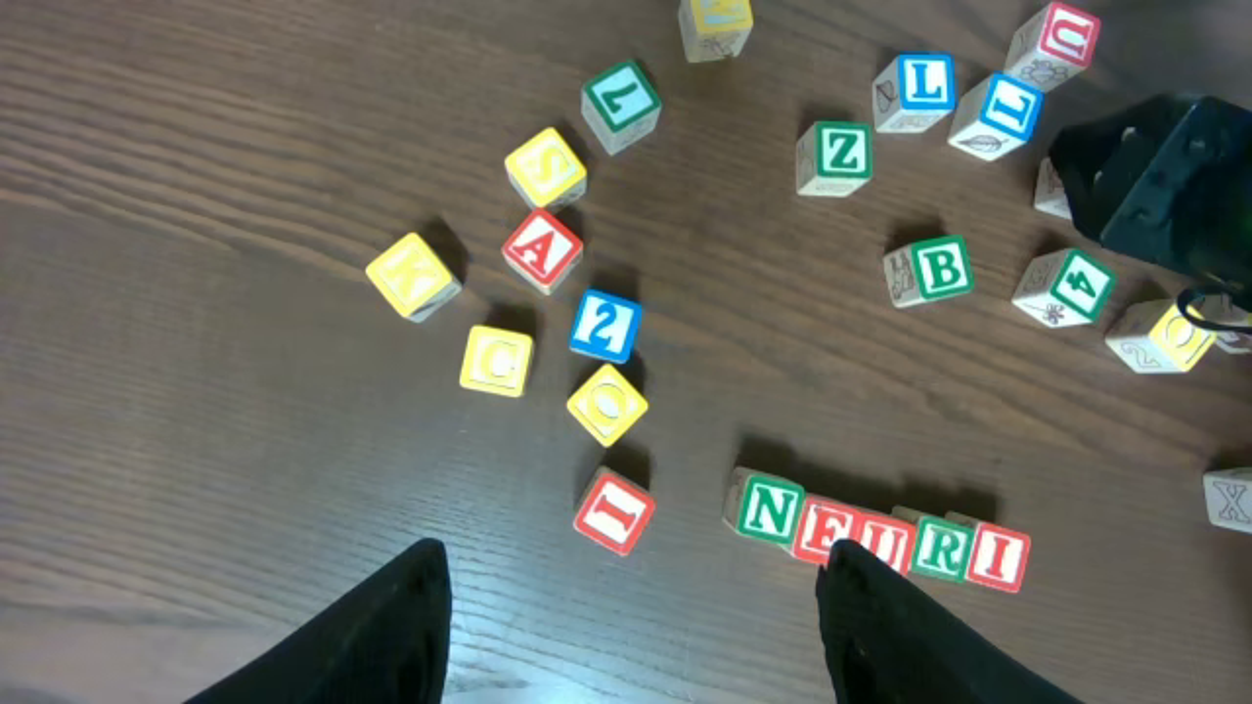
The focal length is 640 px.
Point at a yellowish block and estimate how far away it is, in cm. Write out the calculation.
Location: (544, 169)
Edge pixels: (525, 143), (566, 202)
Span in the image = √((566 - 525)² + (202 - 143)²) = 72 px
Actual span ≈ 3.4 cm
Distance = focal length × actual span / span in the image = 640 × 3.4 / 72 = 30.2 cm
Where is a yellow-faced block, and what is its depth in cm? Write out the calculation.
Location: (607, 403)
Edge pixels: (586, 384), (629, 427)
Span in the image = √((629 - 586)² + (427 - 384)²) = 61 px
Actual span ≈ 2.9 cm
Distance = focal length × actual span / span in the image = 640 × 2.9 / 61 = 30.4 cm
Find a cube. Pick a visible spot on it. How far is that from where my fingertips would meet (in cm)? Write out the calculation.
Where the fingertips would meet: at (624, 577), depth ≈ 9.5 cm
Cube: at (836, 145), depth ≈ 32.4 cm
Ahead = object depth - fingertip depth = 32.4 - 9.5 = 22.9 cm
Right of the fingertips ≈ 10.6 cm
Down from the fingertips ≈ -14.0 cm
Total distance = √(ahead² + right² + down²) = √(22.9² + 10.6² + (-14.0)²) = 28.9 cm
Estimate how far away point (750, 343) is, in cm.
34.5
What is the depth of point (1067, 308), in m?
0.332
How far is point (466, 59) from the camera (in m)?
0.340
